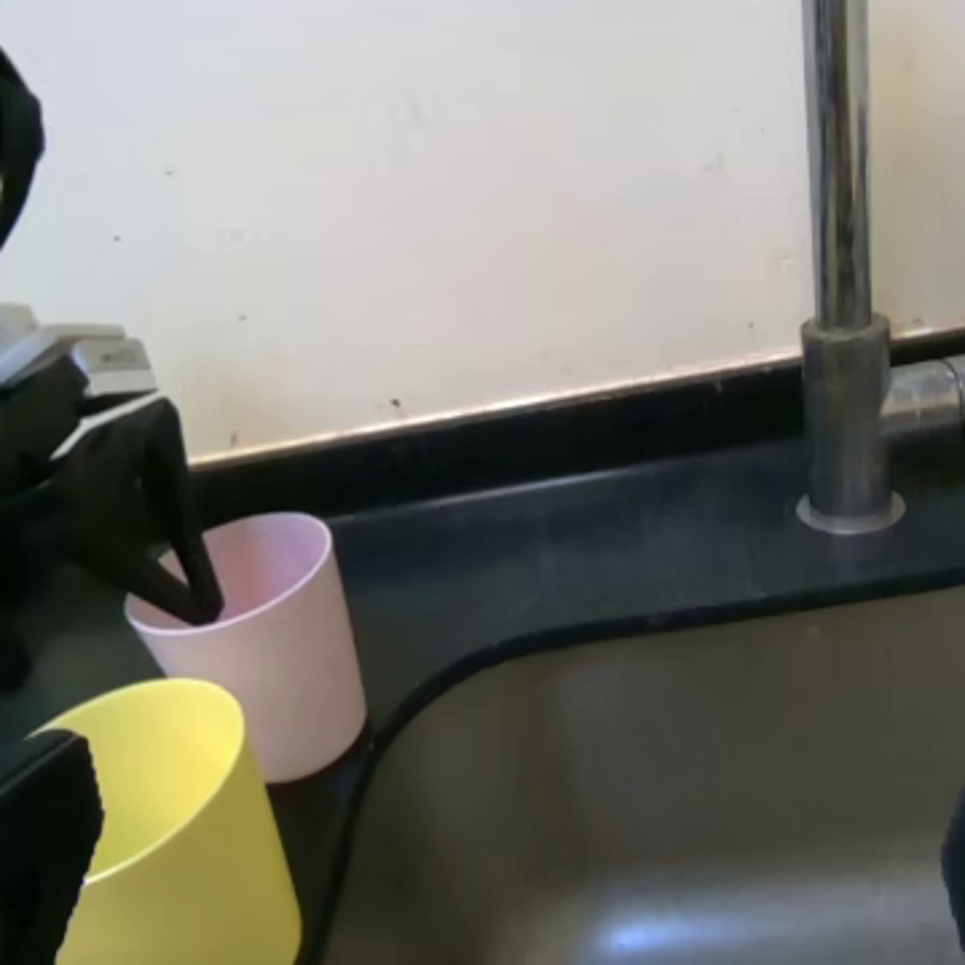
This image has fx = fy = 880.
(1) Along the camera's left-right direction, which way would the tap have to move to get farther from the pink cup at [272, 652]: right or left?
A) right
B) left
Solution: A
(2) If this photo were rotated 90 degrees counterclockwise, would the tap be above or below the pink cup at [272, 652]?
A) above
B) below
Solution: A
(3) To bring the camera into contact with one of the tap or the yellow cup at [188, 902], which needs less travel?
A) the tap
B) the yellow cup
Solution: B
(4) A caption banner slides in from one edge of the photo. From which edge, bottom or top, must it come to cover the yellow cup at [188, 902] before the tap?
A) top
B) bottom
Solution: B
